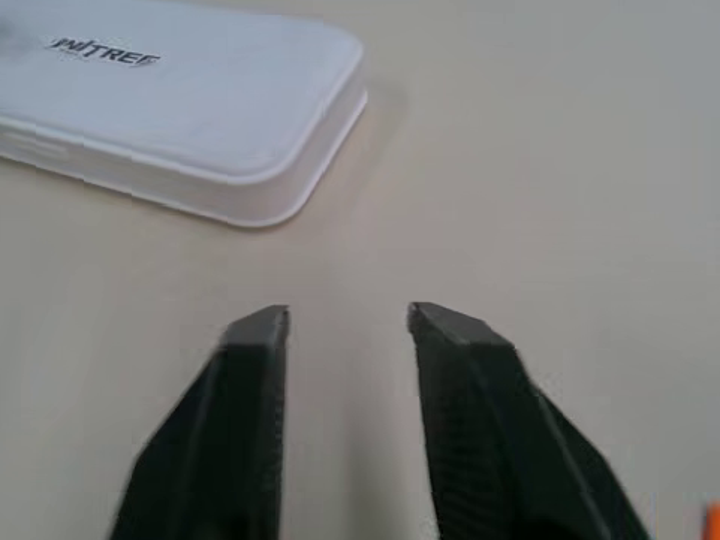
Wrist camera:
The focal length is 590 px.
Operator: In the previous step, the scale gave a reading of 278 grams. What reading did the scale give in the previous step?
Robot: 278 grams
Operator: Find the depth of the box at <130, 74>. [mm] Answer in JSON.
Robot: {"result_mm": 188}
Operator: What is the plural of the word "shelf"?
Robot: Shelves
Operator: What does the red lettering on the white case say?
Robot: The lettering on the white case is dark, not red, and it seems to read "UNITREE".
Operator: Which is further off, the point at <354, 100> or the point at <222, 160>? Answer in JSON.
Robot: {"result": "point at <354, 100>"}
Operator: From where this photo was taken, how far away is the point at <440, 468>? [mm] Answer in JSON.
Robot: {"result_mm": 82}
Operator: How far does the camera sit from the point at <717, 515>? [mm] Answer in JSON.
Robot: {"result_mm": 127}
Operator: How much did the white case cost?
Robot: The photo doesn't show what the case cost, so I can't tell.
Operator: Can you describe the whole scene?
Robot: Two dark gripper fingers reach in from the bottom of the view over a plain, pale surface. A white case with rounded corners and dark lettering lies at the upper left, partly out of view. A bit of something orange shows at the lower right edge.
